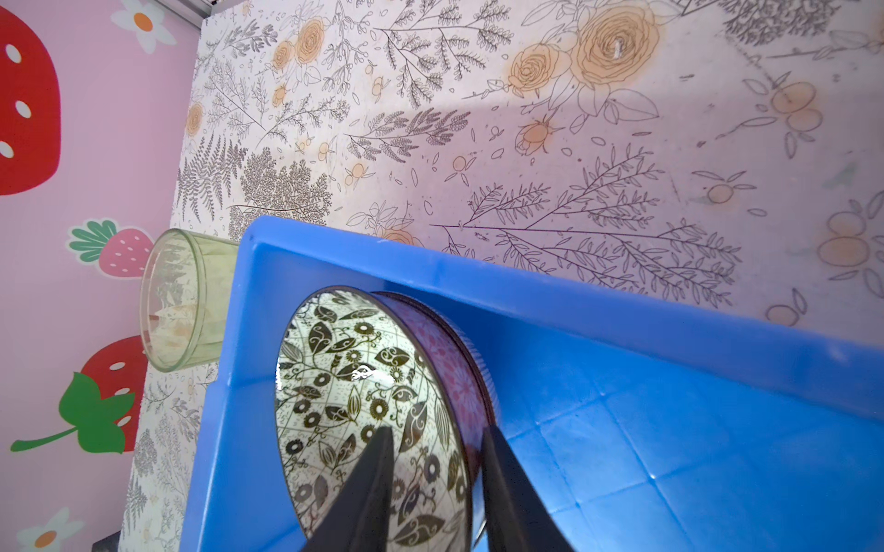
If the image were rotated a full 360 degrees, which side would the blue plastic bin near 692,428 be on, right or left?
right
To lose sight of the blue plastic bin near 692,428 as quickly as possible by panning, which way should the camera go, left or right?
left
